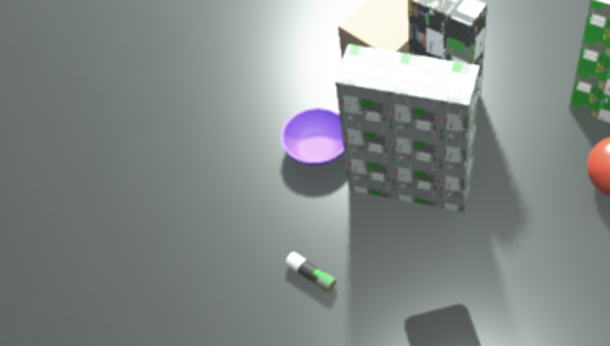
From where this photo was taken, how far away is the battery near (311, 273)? 1115 mm
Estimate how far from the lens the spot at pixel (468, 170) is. 1128 mm
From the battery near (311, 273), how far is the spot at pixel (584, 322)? 328 mm
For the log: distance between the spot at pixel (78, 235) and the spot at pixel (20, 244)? 72 mm
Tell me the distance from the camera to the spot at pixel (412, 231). 1152 mm
